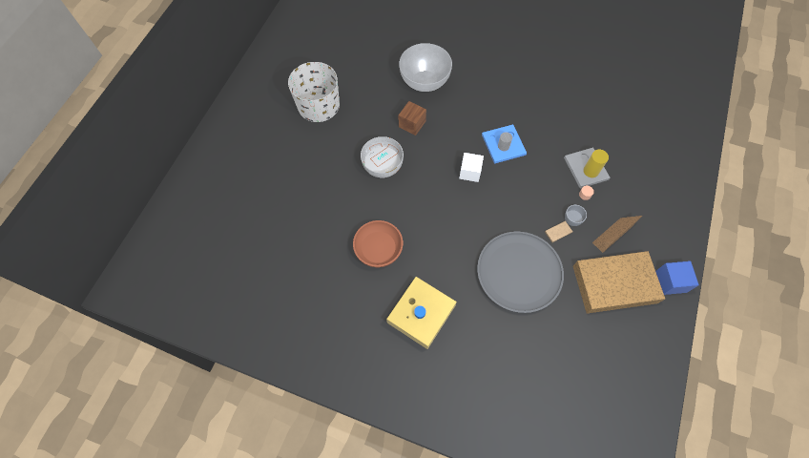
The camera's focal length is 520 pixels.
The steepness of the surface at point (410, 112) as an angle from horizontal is 0°.
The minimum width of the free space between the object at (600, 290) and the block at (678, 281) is 0.6 inches.
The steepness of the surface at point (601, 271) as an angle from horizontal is 0°.
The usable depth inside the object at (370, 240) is 0.9 inches.
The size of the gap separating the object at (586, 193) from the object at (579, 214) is 1.3 inches.
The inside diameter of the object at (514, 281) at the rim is 6.5 inches.
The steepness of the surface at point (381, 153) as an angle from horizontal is 0°.
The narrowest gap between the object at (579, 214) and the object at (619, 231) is 1.7 inches.
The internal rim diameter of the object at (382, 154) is 3.6 inches.
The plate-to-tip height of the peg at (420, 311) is 0.5 inches.
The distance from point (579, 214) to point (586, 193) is 1.9 inches.
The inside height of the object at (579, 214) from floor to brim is 0.8 inches.
